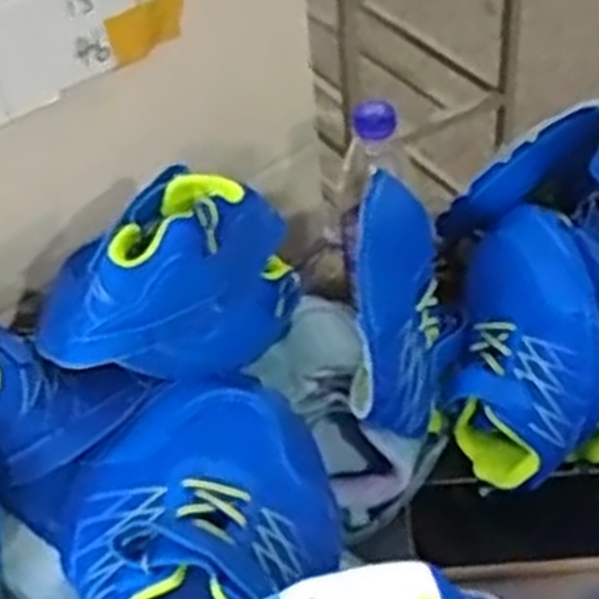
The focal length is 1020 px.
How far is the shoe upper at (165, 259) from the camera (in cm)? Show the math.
Edge pixels: (46, 297), (298, 297)
Actual size ~ 15.6 cm
Size in pixels = 298 - 46 = 252 px
Distance from the camera = focal length * actual size / size in pixels = 1020 * 15.6 / 252 = 63.1 cm
